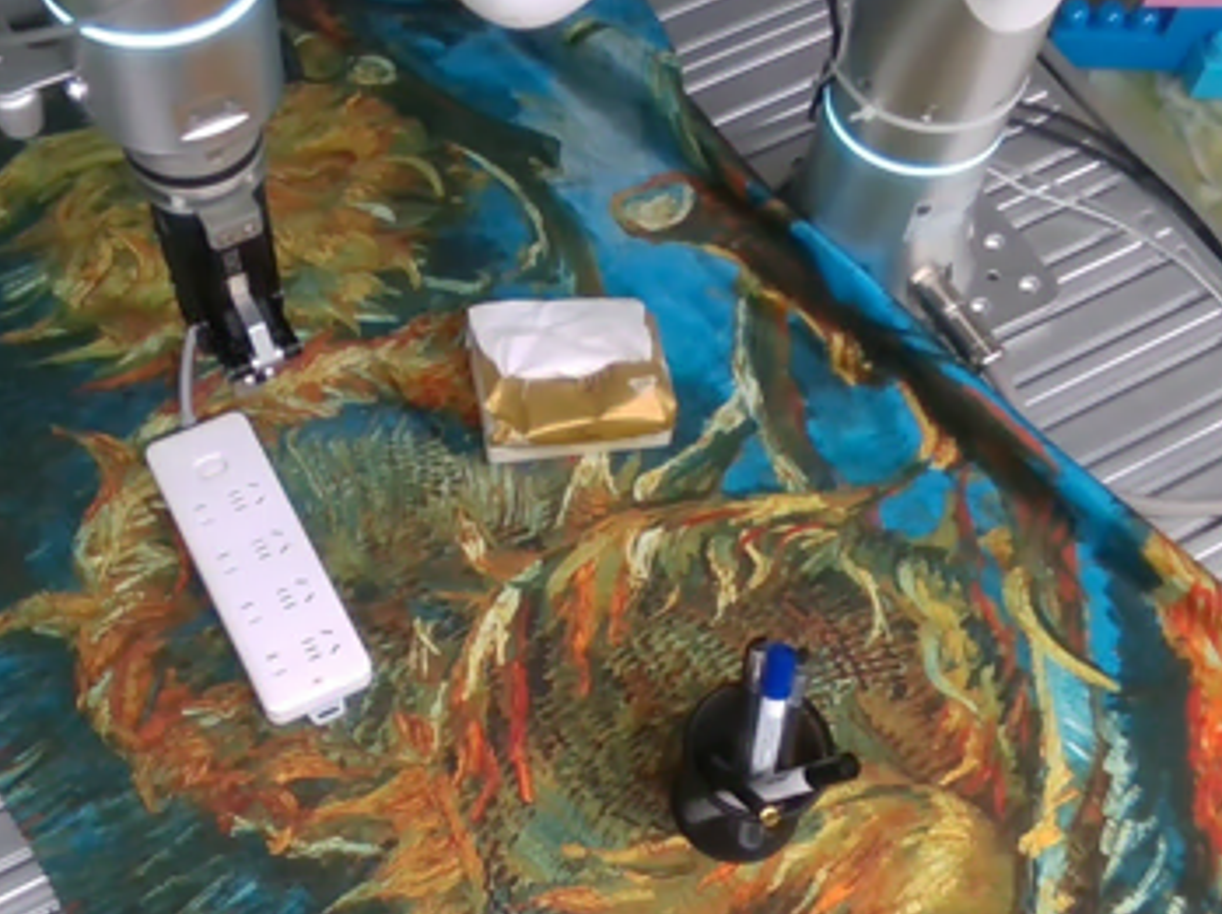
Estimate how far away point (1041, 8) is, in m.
0.97
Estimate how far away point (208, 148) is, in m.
0.74
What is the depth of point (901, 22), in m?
0.99
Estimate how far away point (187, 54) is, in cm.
69.5
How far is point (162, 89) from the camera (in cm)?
70.6
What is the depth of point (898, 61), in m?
1.01
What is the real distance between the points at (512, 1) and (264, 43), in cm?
14.1
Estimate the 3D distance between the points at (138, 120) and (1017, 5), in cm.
53.2
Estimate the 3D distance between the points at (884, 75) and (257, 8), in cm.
46.9
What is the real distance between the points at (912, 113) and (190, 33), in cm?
53.0
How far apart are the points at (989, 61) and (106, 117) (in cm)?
55.4
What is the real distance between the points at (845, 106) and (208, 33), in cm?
52.5
